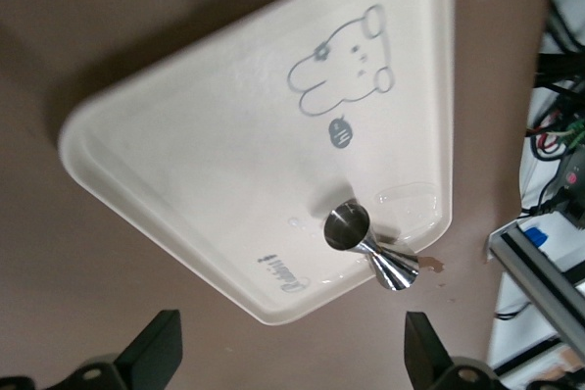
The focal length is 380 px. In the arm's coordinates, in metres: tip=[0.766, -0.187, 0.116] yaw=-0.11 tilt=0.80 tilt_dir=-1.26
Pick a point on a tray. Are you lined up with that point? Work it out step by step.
Tray: pixel (196, 147)
Going straight down, the gripper lands at: (225, 168)
Gap right in the picture ≈ -0.014 m
Gap up in the picture ≈ 0.023 m
Picture right, in the arm's axes = (cos(yaw), sin(yaw)) = (cos(-0.11), sin(-0.11)) = (0.994, -0.110)
Picture up, in the arm's axes = (-sin(yaw), cos(yaw)) = (0.110, 0.994)
Move = gap right * picture right + gap up * picture up = -0.014 * (0.994, -0.110) + 0.023 * (0.110, 0.994) = (-0.011, 0.024) m
Target = tip + move = (0.766, -0.187) + (-0.011, 0.024) = (0.755, -0.163) m
Distance to move = sqrt((-0.011)^2 + 0.024^2) = 0.026 m
Lined up (within 0.02 m)? 0.026 >= 0.02, so no
